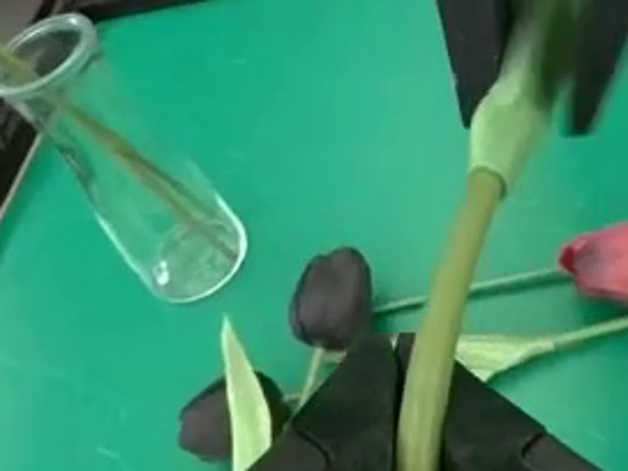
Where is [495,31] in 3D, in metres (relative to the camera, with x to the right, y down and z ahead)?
(0.027, -0.030, 0.110)

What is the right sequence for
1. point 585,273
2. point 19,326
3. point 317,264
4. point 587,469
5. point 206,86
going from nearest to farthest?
point 587,469
point 585,273
point 317,264
point 19,326
point 206,86

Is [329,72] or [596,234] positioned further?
[329,72]

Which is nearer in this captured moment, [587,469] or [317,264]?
[587,469]

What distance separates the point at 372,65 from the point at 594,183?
0.157 m

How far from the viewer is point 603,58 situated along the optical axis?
11.6 centimetres

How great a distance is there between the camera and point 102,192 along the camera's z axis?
0.339 m

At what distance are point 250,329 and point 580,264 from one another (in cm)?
15.4

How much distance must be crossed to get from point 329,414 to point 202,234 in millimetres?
294

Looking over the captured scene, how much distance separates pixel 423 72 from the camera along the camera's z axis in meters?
0.423

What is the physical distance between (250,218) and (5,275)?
156 millimetres

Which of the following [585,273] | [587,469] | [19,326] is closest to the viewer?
[587,469]

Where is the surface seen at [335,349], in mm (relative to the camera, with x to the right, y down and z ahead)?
(9, 49, 321)

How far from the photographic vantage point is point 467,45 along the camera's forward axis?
0.113m

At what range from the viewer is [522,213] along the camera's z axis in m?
0.345

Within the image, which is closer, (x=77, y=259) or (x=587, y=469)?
(x=587, y=469)

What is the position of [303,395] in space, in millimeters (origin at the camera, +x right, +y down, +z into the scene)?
(-4, 70, 325)

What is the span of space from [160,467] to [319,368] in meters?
0.083

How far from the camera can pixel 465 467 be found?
69 millimetres

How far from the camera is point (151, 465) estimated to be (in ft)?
1.095

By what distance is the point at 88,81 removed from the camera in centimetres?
29.4

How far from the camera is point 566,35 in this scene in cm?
11.5

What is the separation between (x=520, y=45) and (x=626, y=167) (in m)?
0.254
